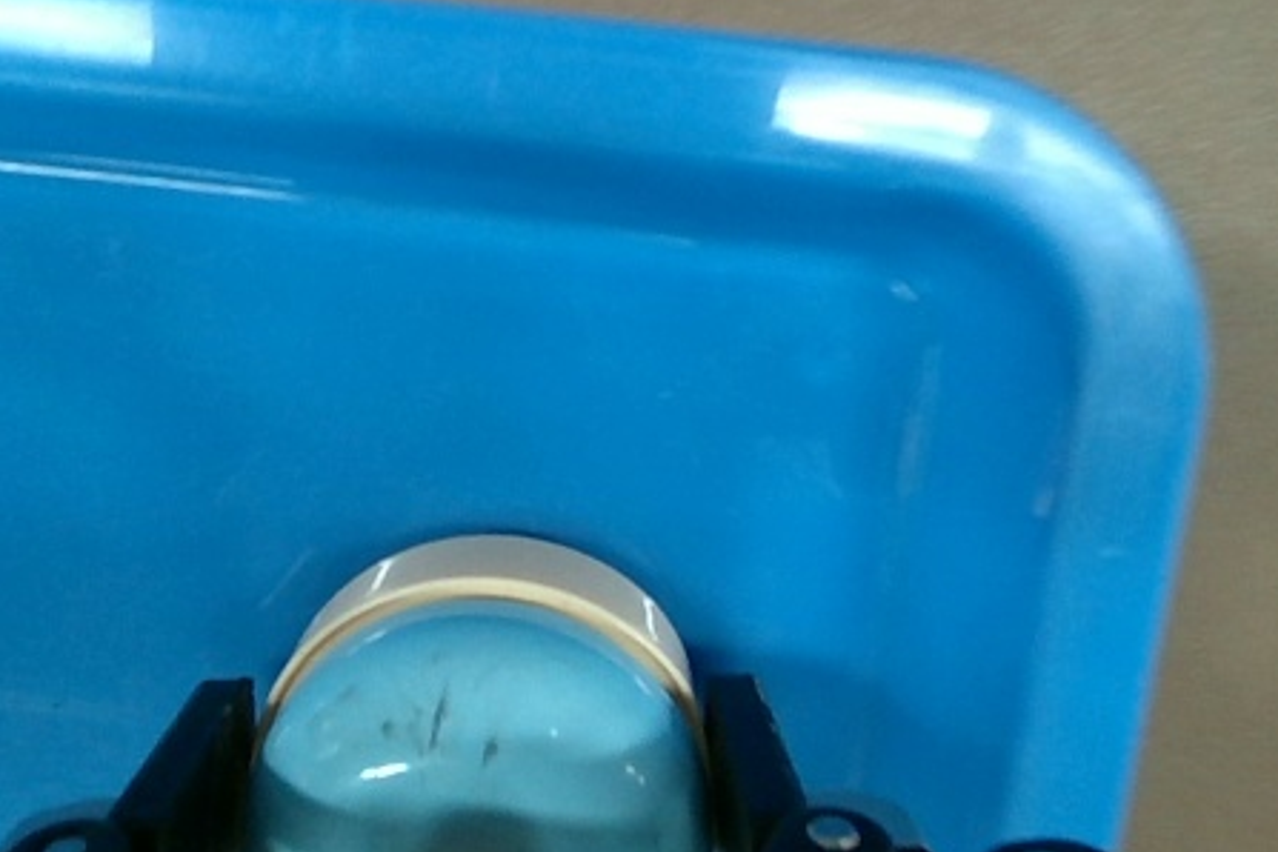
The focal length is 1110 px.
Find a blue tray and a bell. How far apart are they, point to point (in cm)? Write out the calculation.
Blue tray: pixel (1056, 370), depth ≈ 12.8 cm
Bell: pixel (481, 756), depth ≈ 12.2 cm
Offset across the image ≈ 7.9 cm
Depth offset = 12.8 - 12.2 = 0.6 cm
Distance = √(offset across the image² + depth offset²) = √(7.9² + 0.6²) = 7.9 cm
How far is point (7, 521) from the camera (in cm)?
16.0
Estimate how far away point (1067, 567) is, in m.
0.13
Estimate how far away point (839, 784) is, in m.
0.16
